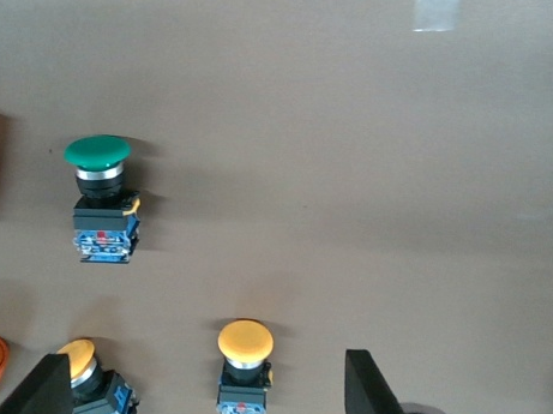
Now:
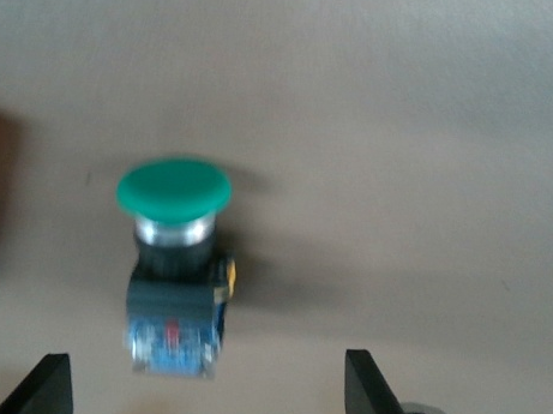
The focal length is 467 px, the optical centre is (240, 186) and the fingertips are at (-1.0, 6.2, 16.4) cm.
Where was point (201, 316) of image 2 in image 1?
[117, 226]
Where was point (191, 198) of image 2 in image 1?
[106, 154]
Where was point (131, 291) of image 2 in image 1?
[75, 213]
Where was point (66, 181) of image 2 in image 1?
[36, 153]
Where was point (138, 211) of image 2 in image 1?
[76, 163]
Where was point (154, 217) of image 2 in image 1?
[85, 165]
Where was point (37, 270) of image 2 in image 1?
[20, 211]
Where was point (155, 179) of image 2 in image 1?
[86, 145]
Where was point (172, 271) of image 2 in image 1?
[97, 200]
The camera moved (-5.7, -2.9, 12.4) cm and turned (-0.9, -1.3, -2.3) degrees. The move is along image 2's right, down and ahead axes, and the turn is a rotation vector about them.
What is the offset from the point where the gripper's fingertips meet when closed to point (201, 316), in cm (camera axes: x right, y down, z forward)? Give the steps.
In image 1: (117, 226)
Lens distortion: small
With the camera's turn undone = (117, 226) rotated by (0.9, 1.3, 2.3) degrees = (127, 214)
Shift in y = 214 - 316 = -102 px
Pixels from centre = 214 - 186 = 28 px
Depth = (focal length * move down - pixels from centre * move ahead) / shift = (467 * (-2.9) - 28 * 12.4) / (-102) = (-1354.3 - 347.2) / (-102) = -1701.5 / (-102) = 16.7 cm
Right of the camera = (x - centre x) * depth / focal length = (201 - 240) * 16.7 / 467 = -1.4 cm
Down from the camera = (y - centre y) * depth / focal length = (316 - 186) * 16.7 / 467 = 4.6 cm
From the fingertips = (right, down, depth) - fingertips = (-1.4, 4.6, 16.7) - (-1.0, 6.2, 16.4) = (-0.4, -1.6, 0.3) cm
Between the fingers? maybe
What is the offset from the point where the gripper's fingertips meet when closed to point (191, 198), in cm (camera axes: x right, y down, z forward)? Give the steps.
In image 1: (106, 154)
Lens distortion: small
With the camera's turn undone = (106, 154) rotated by (0.9, 1.3, 2.3) degrees = (119, 142)
Shift in x = 119 - 191 = -72 px
Pixels from centre = 119 - 240 = -121 px
Depth = (focal length * move right - pixels from centre * move ahead) / shift = (467 * (-5.7) - (-121) * 12.4) / (-72) = (-2661.9 - (-1500.4)) / (-72) = -1161.5 / (-72) = 16.1 cm
Right of the camera = (x - centre x) * depth / focal length = (191 - 240) * 16.1 / 467 = -1.7 cm
Down from the camera = (y - centre y) * depth / focal length = (198 - 186) * 16.1 / 467 = 0.4 cm
From the fingertips = (right, down, depth) - fingertips = (-1.7, 0.4, 16.1) - (-1.0, 6.2, 16.4) = (-0.7, -5.8, -0.3) cm
Between the fingers? no
